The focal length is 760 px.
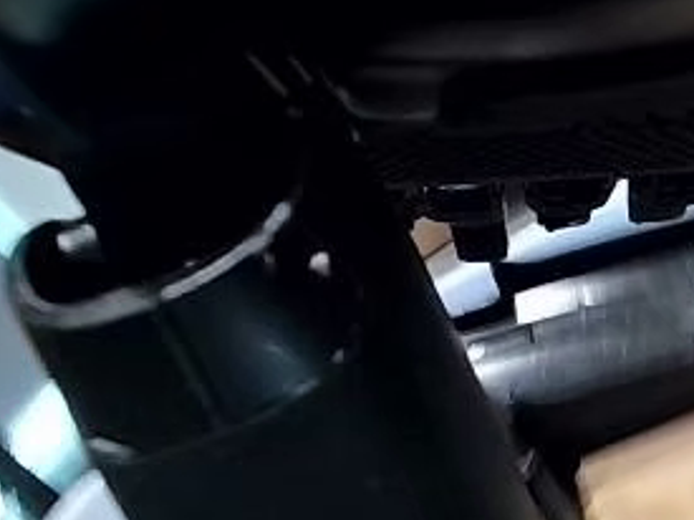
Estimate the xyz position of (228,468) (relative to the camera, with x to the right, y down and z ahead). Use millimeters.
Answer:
(-9, 16, 61)

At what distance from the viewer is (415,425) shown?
64 mm

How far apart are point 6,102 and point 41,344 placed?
0.02 meters

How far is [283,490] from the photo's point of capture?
6.2 cm

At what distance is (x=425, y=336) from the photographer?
66 millimetres

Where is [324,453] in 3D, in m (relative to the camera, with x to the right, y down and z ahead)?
(-0.002, 0.016, 0.061)

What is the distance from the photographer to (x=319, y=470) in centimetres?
6.2

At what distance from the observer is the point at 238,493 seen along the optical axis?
0.202 feet

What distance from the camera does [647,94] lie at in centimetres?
5.8

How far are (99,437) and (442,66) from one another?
0.125 feet

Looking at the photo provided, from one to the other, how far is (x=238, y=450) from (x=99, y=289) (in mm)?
16

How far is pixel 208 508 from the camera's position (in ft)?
0.20

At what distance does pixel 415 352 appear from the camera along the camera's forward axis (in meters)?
0.06

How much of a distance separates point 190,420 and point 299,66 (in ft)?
0.09

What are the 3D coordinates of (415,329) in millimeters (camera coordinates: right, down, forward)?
(6, 6, 65)

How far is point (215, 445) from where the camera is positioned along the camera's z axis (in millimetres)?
60

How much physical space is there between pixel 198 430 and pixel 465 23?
0.04m
